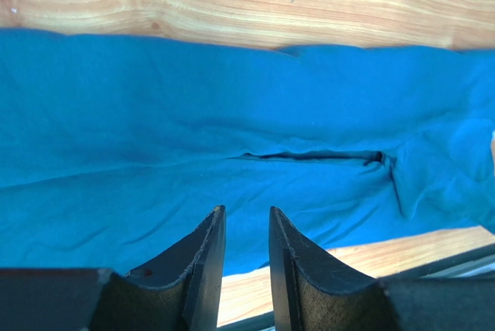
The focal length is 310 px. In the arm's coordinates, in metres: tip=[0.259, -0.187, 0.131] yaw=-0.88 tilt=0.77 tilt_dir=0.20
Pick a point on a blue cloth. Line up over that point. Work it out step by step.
Blue cloth: pixel (112, 133)
Where the gripper would land: (188, 169)
Gap right in the image ≈ -0.056 m
Gap up in the image ≈ 0.032 m
Image right, in the arm's axes = (cos(yaw), sin(yaw)) = (cos(-0.88), sin(-0.88)) = (0.637, -0.771)
Image up, in the arm's axes = (-sin(yaw), cos(yaw)) = (0.771, 0.637)
Move = gap right · image right + gap up · image up = -0.056 · (0.637, -0.771) + 0.032 · (0.771, 0.637) = (-0.011, 0.064) m
New position = tip + move = (0.259, -0.187) + (-0.011, 0.064) = (0.248, -0.123) m
Length of the move = √((-0.011)² + 0.064²) = 0.065 m
Lined up before moving (within 0.02 m)? 0.065 ≥ 0.02, so no
